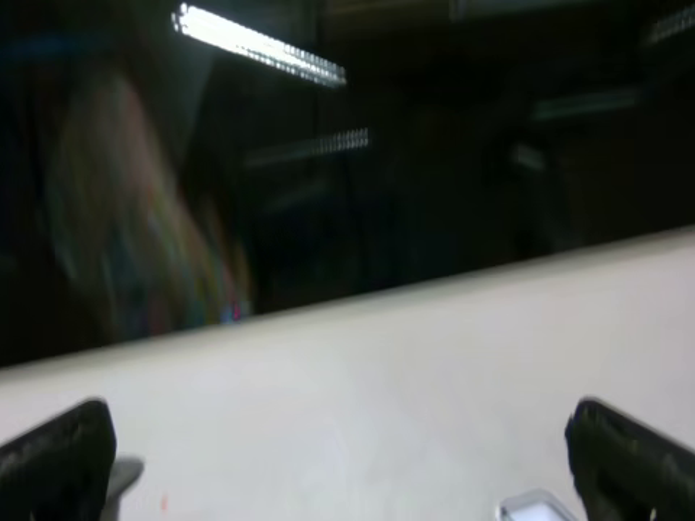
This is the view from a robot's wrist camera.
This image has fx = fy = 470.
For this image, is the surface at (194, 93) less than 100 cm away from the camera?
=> yes
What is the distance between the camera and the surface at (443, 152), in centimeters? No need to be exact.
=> 69 cm
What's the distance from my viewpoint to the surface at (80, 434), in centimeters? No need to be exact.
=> 8 cm
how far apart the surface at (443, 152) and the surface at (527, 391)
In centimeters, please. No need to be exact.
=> 36 cm
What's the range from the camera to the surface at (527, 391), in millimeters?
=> 657 mm
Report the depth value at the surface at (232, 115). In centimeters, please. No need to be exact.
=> 68 cm
